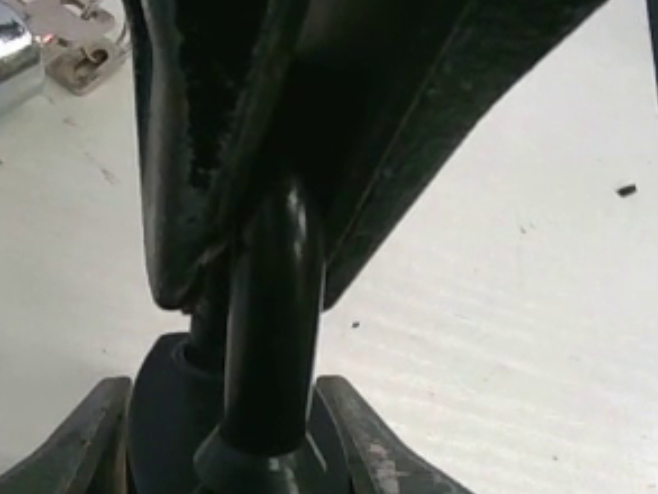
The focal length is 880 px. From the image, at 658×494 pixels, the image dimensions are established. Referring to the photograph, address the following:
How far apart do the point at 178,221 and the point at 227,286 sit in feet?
0.05

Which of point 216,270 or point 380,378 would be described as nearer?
point 216,270

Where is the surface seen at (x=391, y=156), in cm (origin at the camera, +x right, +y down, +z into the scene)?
(0.5, -0.7, 7.1)

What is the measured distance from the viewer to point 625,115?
0.27 metres

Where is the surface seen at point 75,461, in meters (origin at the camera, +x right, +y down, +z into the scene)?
(-0.030, 0.025, 0.101)

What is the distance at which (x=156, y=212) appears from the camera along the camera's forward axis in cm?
7.7

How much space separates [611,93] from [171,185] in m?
0.23

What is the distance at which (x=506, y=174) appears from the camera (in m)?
0.24

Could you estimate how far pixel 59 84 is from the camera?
21.5 cm

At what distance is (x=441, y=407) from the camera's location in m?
0.19

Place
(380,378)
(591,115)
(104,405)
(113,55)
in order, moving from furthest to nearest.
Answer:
(591,115) > (113,55) > (380,378) > (104,405)

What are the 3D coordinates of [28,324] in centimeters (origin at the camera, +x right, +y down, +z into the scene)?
(-6.2, 1.6, 17.5)

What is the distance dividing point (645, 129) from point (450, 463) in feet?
0.44

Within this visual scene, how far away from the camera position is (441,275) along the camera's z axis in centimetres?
21.4

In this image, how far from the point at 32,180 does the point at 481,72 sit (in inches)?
6.07

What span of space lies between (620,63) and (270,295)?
0.764ft

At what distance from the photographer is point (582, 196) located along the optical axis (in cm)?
24.5

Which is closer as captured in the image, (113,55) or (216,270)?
(216,270)

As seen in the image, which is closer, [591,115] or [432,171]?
[432,171]

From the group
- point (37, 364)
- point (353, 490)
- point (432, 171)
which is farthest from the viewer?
point (37, 364)

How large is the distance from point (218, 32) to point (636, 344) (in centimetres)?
18.6

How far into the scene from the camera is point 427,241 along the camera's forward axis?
0.720 ft

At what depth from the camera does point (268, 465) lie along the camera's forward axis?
9.0 centimetres
